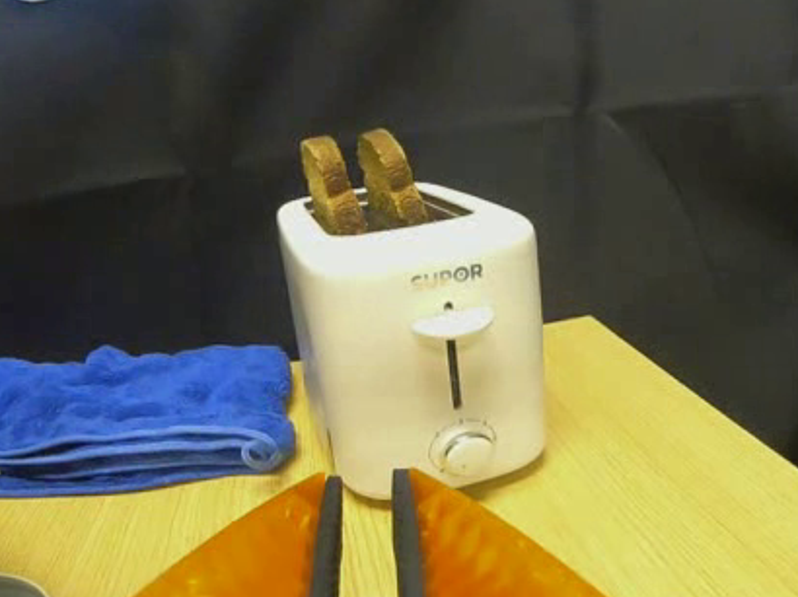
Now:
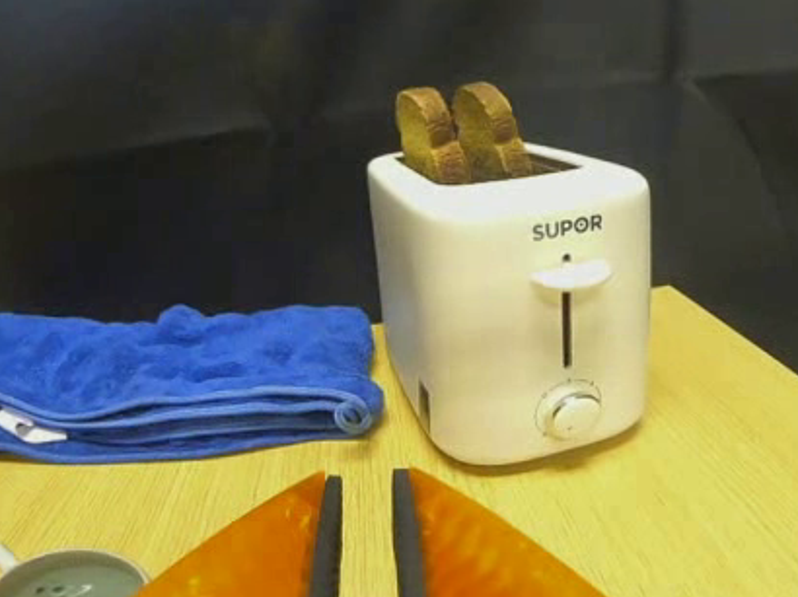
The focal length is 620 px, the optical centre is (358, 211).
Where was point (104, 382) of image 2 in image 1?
[32, 421]
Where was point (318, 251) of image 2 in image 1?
[235, 293]
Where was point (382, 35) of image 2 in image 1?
[292, 80]
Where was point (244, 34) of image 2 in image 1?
[158, 81]
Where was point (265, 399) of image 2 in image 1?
[180, 437]
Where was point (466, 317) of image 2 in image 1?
[358, 363]
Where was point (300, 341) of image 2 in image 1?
[218, 380]
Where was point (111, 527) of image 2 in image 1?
[39, 556]
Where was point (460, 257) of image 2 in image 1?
[349, 306]
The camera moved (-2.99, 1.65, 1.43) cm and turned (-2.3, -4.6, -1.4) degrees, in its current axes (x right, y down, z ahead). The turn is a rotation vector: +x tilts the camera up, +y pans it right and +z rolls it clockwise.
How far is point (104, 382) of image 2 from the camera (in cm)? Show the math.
Match in image 1: (32, 421)
Lens distortion: too large to triangulate
Estimated depth ~ 37.6 cm
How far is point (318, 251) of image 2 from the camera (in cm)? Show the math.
Match in image 1: (235, 293)
Lens distortion: too large to triangulate
Estimated depth ~ 51.0 cm
